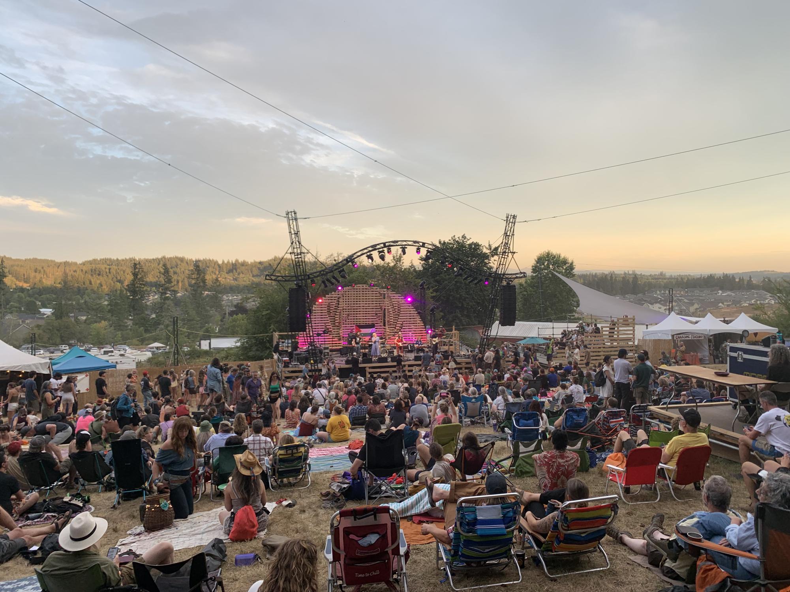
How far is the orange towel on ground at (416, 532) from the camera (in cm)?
459.0
